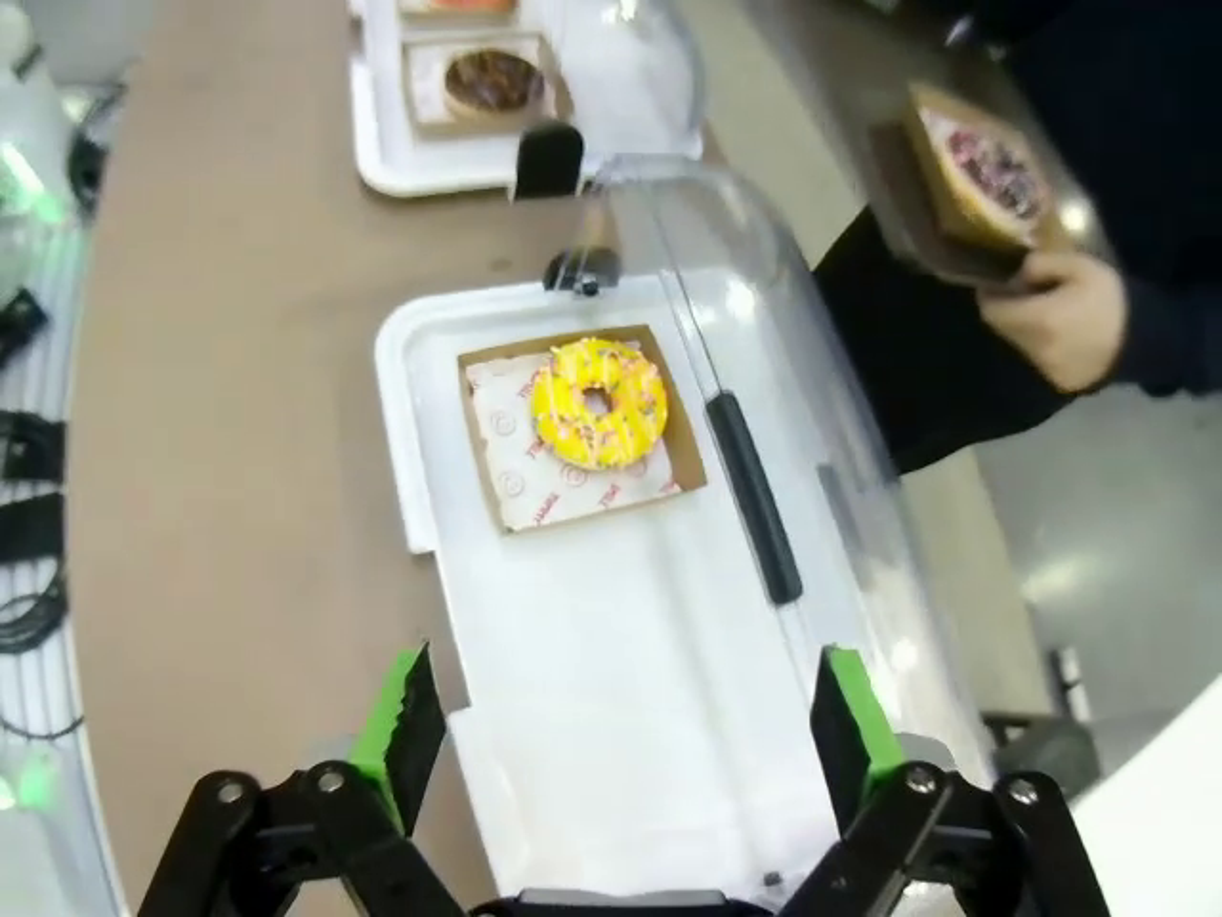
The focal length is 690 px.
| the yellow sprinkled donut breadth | 4 inches |
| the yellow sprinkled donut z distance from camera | 18 inches |
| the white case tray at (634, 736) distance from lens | 17 inches |
